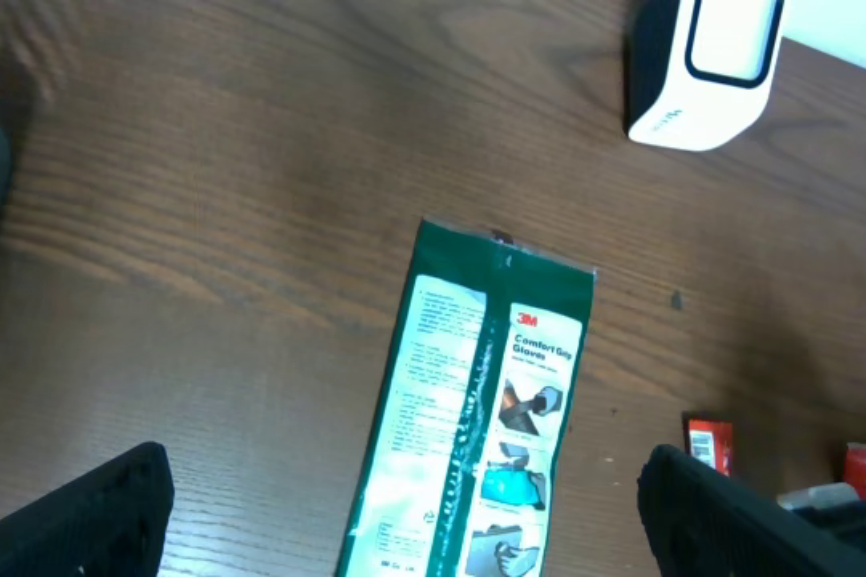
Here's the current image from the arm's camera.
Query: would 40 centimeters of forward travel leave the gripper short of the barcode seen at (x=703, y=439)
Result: No.
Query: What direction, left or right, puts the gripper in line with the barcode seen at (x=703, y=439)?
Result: Right.
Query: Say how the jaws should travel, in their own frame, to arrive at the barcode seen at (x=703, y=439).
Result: 23.1 centimeters right, 20.6 centimeters down, 23.5 centimeters forward.
